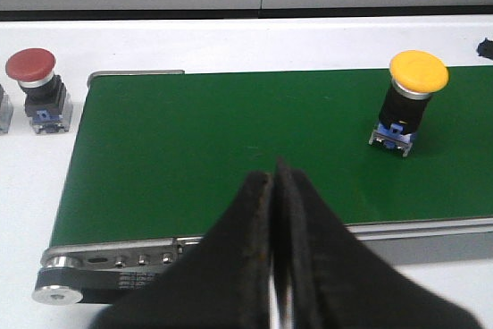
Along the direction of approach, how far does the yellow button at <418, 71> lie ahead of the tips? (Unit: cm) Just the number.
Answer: 18.0
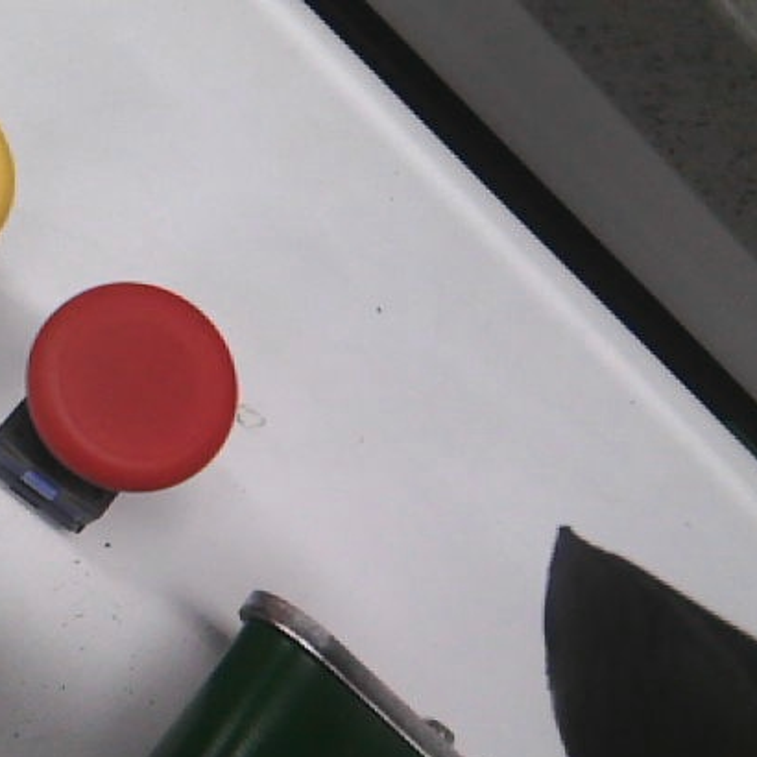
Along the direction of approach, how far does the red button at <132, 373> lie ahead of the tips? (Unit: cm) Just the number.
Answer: 5.6
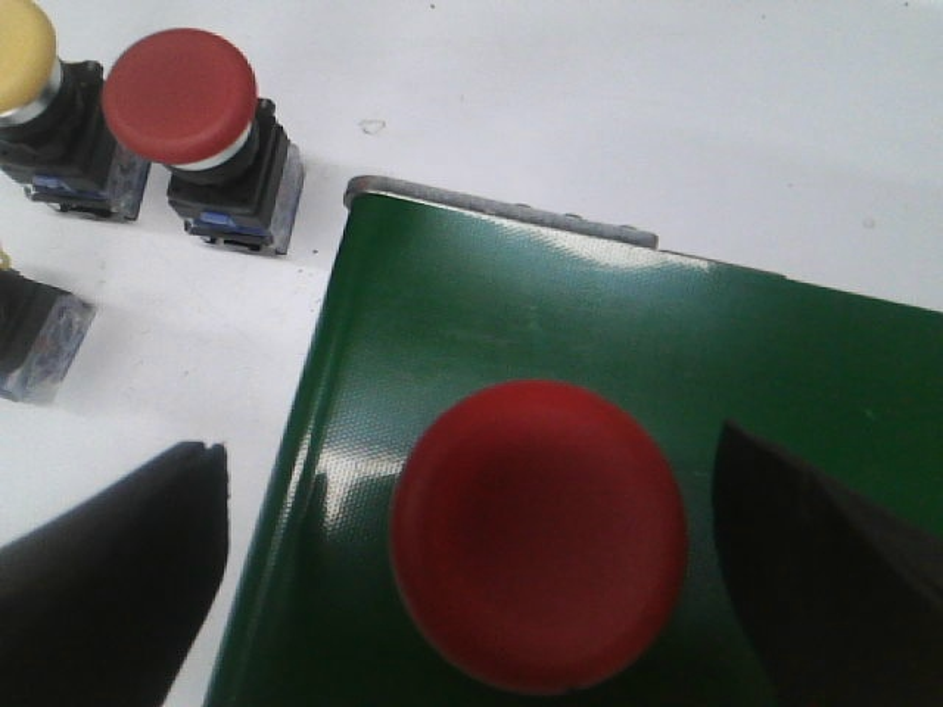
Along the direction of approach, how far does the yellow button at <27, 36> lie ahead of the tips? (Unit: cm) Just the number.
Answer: 10.8
